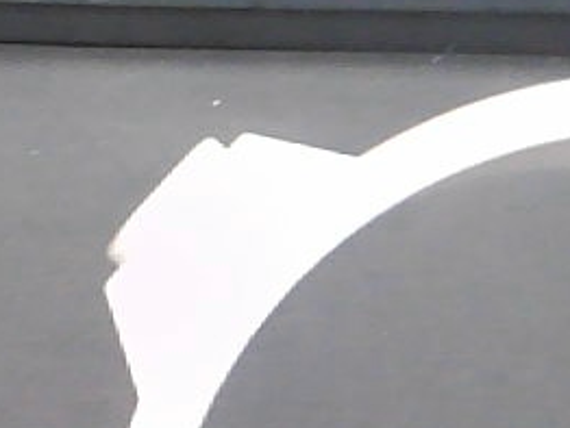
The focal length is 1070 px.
Q1. Find the depth of the spot at (11, 190). Answer in cm.
A1. It's 77.8 cm away.

Q2. Work out how far the spot at (209, 268) is from the camera's viewpoint. Answer in cm.
A2. It's roughly 15.9 cm from the lens.

Q3. Is the spot at (38, 66) more in the foreground than the spot at (418, 311)? (yes/no)
A3. no

